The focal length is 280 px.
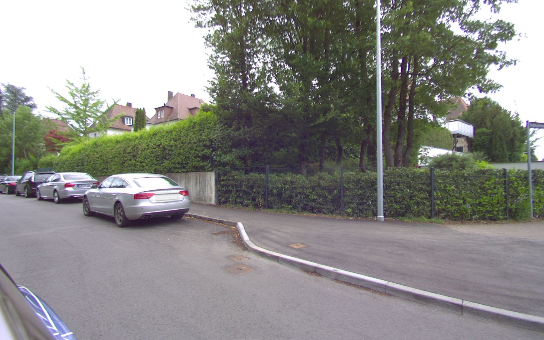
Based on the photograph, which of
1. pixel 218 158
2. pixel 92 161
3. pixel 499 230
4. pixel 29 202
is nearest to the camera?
pixel 499 230

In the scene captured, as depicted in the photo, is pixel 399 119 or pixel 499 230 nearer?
pixel 499 230

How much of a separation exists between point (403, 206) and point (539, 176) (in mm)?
4640

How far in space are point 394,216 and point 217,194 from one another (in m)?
6.26

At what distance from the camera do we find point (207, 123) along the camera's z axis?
11.7m

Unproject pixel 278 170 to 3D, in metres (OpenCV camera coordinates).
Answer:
(0.46, 0.08, 12.39)

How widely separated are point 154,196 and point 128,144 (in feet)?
34.2

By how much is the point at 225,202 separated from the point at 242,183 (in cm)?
102

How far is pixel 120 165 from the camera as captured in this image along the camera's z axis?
1644 centimetres

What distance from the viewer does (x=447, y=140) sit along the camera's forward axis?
2187 centimetres

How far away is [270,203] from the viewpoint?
956cm

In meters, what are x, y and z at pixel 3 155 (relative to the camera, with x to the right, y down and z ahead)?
(-29.88, -1.53, 31.92)

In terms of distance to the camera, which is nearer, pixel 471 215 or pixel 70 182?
pixel 471 215

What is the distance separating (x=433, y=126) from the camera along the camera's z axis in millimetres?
14709

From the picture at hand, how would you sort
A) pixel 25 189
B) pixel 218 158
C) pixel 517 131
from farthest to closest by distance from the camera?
pixel 517 131
pixel 25 189
pixel 218 158

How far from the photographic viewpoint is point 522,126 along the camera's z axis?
108 ft

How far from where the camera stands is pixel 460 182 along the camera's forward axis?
8.08 metres

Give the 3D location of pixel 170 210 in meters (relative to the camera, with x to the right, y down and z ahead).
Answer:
(-2.54, 1.04, 7.38)

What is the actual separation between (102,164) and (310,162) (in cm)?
1367

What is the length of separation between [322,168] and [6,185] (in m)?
22.3

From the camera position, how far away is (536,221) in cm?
818

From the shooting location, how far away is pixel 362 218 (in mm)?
8277
